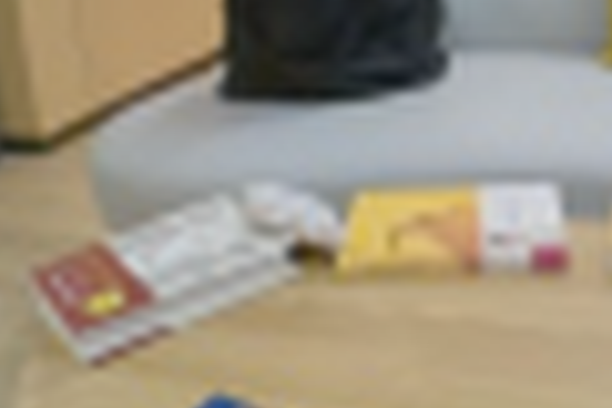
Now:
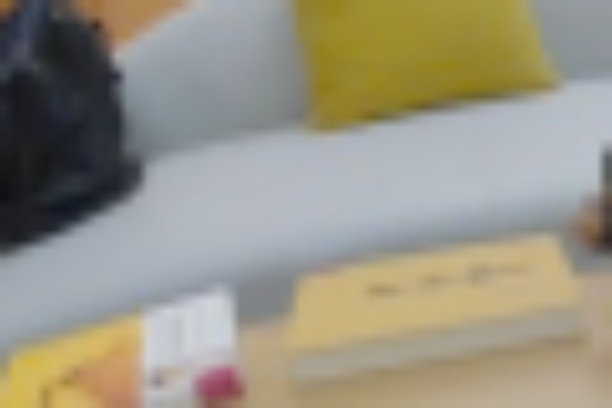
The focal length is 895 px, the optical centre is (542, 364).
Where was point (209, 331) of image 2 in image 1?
[539, 213]
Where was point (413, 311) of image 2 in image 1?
out of view
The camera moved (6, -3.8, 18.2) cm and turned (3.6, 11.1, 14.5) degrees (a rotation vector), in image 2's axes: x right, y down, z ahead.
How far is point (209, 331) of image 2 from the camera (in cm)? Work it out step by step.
Same point in image 1: (539, 213)
Lens distortion: too large to triangulate
Estimated depth: about 64.2 cm
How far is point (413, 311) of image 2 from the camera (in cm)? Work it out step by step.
Same point in image 1: out of view, so can't triangulate
Estimated depth: about 61.9 cm
